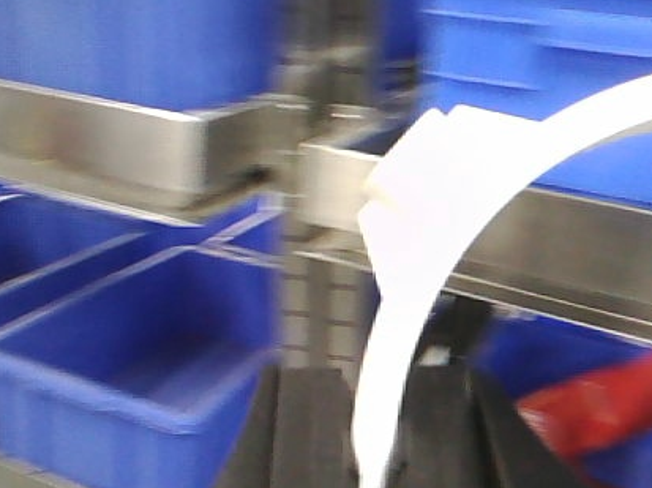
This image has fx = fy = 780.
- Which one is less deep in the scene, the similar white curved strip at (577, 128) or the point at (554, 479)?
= point at (554, 479)
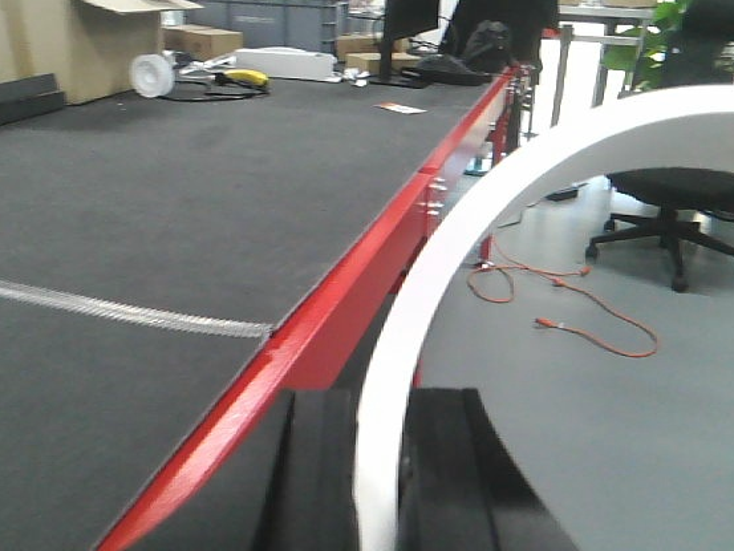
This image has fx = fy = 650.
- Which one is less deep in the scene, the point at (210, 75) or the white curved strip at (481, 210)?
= white curved strip at (481, 210)
